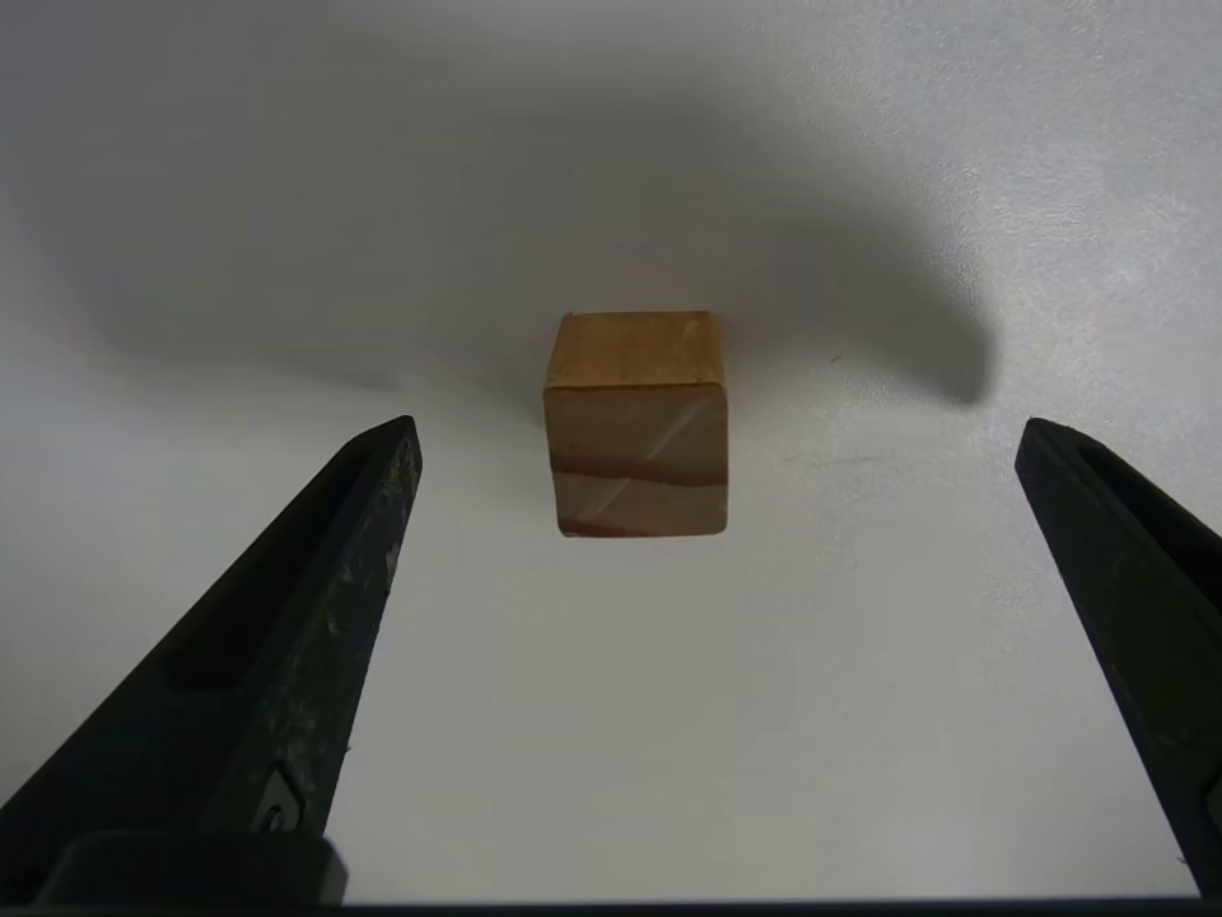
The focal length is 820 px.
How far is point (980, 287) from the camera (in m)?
0.130
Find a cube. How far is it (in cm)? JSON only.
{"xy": [637, 424], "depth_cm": 11.3}
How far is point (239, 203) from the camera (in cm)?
12.7
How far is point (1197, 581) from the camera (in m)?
0.086
